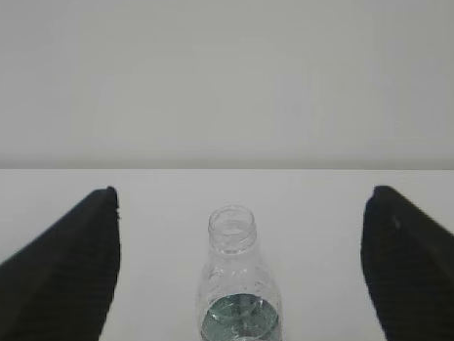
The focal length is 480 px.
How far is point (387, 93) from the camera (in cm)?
59.1
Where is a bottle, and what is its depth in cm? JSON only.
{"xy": [237, 292], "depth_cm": 30.3}
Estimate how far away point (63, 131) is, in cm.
64.6
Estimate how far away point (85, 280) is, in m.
0.098
